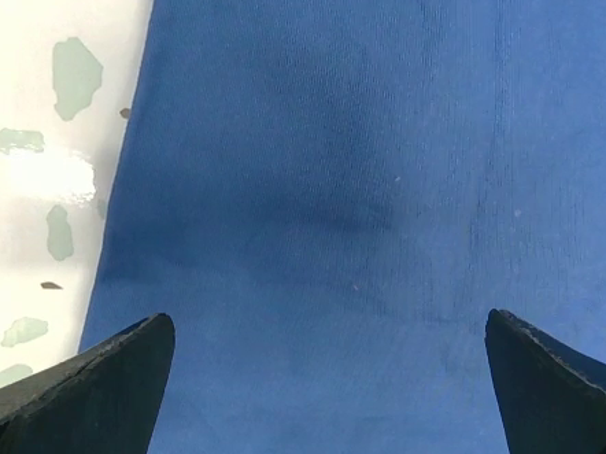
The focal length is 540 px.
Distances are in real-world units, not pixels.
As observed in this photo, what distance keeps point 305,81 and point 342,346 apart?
9.5 cm

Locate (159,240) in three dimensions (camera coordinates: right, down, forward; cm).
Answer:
(-4.3, 0.4, 16.8)

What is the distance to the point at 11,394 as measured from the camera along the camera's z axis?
0.095 meters

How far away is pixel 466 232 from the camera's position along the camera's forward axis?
7.20 inches

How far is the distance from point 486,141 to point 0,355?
0.563 ft

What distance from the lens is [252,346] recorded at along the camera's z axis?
189 millimetres

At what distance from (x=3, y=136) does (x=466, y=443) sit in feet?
0.682

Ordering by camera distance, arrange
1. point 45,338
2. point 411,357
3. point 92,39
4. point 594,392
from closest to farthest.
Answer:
point 594,392, point 92,39, point 45,338, point 411,357

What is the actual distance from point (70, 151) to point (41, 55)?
0.026 metres

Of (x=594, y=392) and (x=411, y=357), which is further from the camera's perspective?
(x=411, y=357)

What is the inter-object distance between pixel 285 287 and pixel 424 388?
0.247ft

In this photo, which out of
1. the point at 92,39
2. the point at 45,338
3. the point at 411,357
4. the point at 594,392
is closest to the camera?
the point at 594,392

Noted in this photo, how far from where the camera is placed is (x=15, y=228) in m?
0.165

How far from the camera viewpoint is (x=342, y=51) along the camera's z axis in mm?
154

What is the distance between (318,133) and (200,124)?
0.113 feet

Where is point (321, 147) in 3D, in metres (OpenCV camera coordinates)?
(0.006, -0.024, 0.164)

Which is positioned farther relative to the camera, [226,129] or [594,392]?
[226,129]

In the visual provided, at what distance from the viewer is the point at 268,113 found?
15.8cm

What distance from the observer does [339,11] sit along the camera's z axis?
15.0 centimetres

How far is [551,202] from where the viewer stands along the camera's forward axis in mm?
183

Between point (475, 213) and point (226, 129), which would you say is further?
point (475, 213)

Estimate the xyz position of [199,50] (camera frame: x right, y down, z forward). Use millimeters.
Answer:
(-28, -48, 149)

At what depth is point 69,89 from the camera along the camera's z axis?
15.2cm
